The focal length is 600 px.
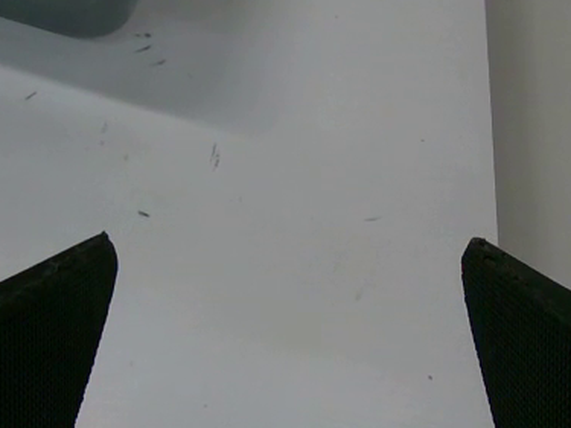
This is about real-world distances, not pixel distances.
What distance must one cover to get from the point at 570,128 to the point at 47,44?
1.239 ft

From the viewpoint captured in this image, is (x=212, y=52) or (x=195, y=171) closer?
(x=195, y=171)

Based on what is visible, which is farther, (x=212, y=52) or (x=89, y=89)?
(x=212, y=52)

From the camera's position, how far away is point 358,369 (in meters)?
0.386

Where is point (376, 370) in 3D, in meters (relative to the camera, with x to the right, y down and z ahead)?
(0.059, 0.101, 0.390)

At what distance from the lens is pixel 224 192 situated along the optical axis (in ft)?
1.279

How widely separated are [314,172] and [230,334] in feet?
0.418

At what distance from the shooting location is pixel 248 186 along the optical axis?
39.8 centimetres

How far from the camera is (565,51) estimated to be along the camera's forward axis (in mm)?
469

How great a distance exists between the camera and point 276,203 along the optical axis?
40.2cm

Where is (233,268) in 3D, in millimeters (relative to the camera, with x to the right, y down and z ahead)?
(-32, 33, 376)

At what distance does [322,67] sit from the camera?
1.487ft

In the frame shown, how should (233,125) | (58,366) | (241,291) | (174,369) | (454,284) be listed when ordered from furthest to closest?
(454,284)
(233,125)
(241,291)
(174,369)
(58,366)

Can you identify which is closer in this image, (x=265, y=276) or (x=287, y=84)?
(x=265, y=276)

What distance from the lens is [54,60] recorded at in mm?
374

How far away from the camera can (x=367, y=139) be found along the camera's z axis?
448 mm

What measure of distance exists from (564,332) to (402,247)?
0.342 meters

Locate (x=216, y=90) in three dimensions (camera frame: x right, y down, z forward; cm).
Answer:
(-4.7, -8.6, 41.2)

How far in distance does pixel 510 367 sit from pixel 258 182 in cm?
30.0

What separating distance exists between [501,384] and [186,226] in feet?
0.907

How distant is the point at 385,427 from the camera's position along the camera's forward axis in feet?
1.250

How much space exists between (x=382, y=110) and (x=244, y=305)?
19.3 centimetres

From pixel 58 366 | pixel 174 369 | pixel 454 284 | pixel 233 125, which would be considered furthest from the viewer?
pixel 454 284
